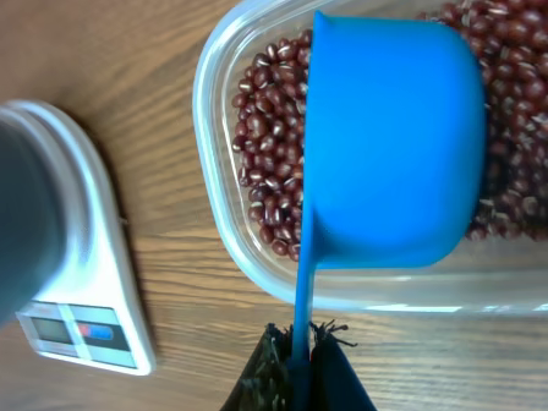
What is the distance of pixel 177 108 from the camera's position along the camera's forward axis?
26.2 cm

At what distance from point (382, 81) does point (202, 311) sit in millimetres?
231

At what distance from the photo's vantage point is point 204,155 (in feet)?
0.524

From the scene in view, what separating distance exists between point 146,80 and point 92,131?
71 millimetres

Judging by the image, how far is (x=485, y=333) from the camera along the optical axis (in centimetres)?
18.5

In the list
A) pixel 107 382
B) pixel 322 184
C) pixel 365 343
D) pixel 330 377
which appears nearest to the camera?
pixel 330 377

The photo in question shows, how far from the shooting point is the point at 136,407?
14.08 inches

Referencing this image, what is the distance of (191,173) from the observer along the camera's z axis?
0.267 meters

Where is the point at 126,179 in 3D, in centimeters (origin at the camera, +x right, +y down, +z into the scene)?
(-10.7, -1.9, 30.2)

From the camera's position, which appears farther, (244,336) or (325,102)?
(244,336)

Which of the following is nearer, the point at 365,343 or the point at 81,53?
the point at 365,343

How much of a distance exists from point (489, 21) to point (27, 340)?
495 mm

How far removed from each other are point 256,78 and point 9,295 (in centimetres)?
20.7

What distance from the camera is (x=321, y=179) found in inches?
3.76

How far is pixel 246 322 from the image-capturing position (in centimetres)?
26.7

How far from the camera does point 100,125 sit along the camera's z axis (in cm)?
30.5

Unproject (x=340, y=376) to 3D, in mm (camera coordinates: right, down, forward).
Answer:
(12, 30, 68)

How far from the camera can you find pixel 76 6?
0.966 feet

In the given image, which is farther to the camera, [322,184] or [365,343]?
[365,343]

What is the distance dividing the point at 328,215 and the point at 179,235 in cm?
20.5

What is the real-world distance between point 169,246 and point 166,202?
0.032m

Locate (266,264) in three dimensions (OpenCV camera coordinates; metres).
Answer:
(-0.003, 0.023, 0.157)

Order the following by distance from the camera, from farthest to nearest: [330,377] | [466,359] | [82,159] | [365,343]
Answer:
[82,159], [365,343], [466,359], [330,377]
